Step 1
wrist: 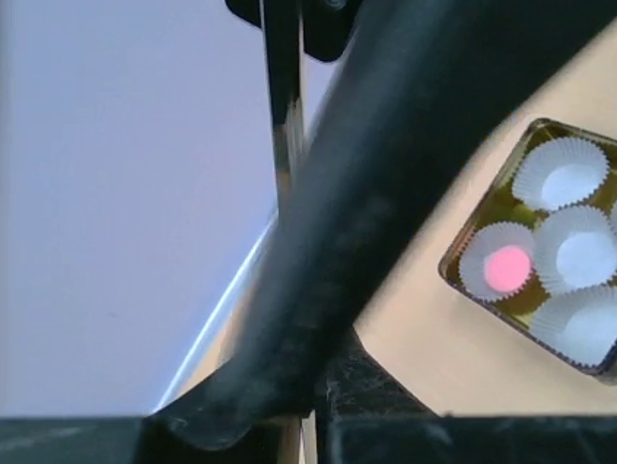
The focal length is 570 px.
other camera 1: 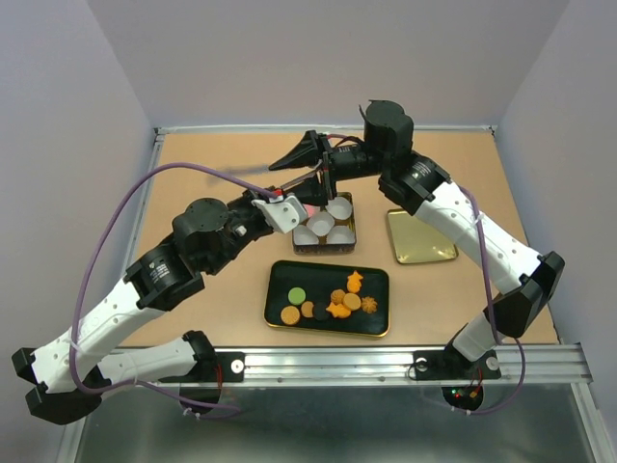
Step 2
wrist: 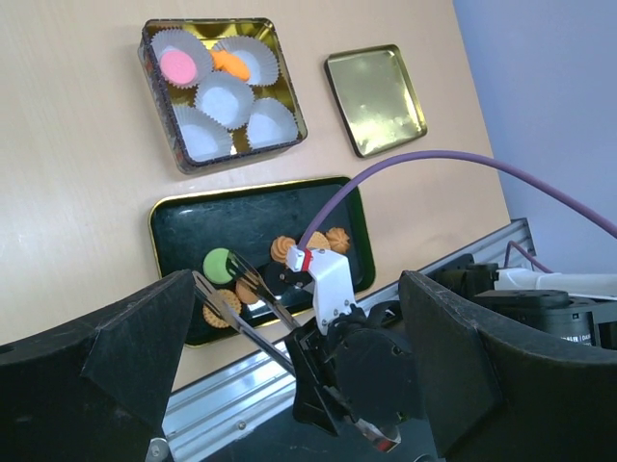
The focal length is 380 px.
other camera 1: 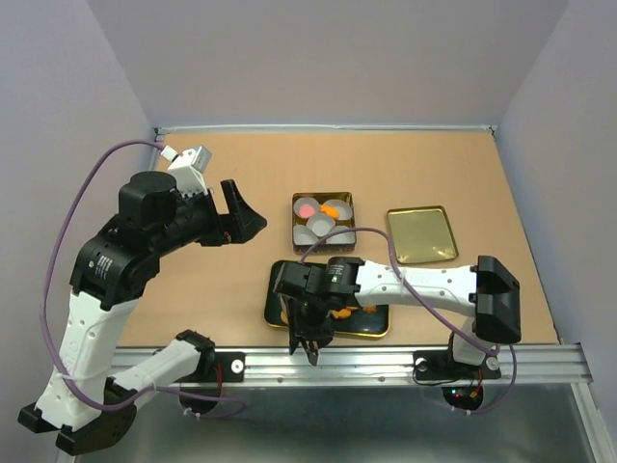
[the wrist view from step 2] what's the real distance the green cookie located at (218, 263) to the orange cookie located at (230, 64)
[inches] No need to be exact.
They're about 10 in apart.
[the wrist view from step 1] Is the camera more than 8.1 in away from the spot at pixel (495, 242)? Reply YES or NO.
YES
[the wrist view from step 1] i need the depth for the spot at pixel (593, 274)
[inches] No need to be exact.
Roughly 17 in from the viewpoint.
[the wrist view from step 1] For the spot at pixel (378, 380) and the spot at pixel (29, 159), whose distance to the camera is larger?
The spot at pixel (29, 159), I'd say.
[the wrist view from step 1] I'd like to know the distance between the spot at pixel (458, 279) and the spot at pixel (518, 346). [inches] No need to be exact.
Roughly 3 in in a straight line.
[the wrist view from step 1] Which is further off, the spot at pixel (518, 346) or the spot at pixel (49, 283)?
The spot at pixel (49, 283), it's more distant.
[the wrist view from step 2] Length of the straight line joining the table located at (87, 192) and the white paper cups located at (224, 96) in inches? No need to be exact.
About 8 in.
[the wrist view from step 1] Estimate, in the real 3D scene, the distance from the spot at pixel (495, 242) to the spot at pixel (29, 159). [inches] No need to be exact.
~19 in
